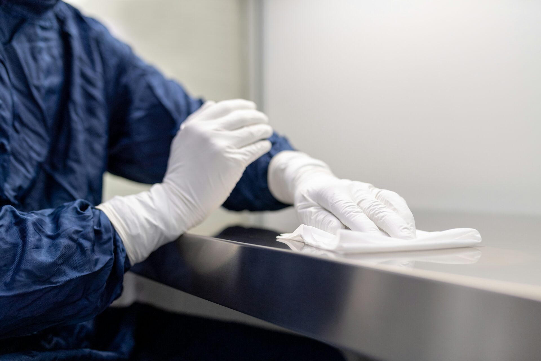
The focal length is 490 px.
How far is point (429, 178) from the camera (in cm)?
65.9
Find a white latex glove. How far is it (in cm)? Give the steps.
Location: (192, 175)
Edge pixels: (124, 245), (255, 110)
Size in pixels = sqrt((255 - 124)^2 + (245 - 110)^2) = 188 px
Real size ≈ 21.0 cm
Distance = focal length * real size / size in pixels = 490 * 21.0 / 188 = 54.7 cm
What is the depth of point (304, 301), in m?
0.387
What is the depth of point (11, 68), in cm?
57.8
